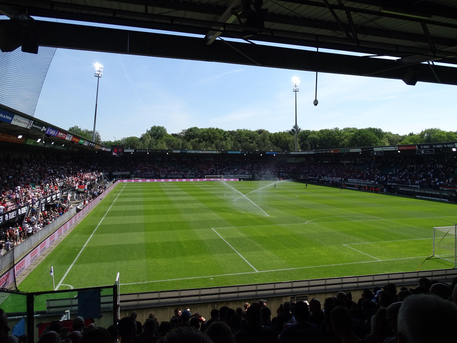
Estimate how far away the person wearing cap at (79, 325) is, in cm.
496.9
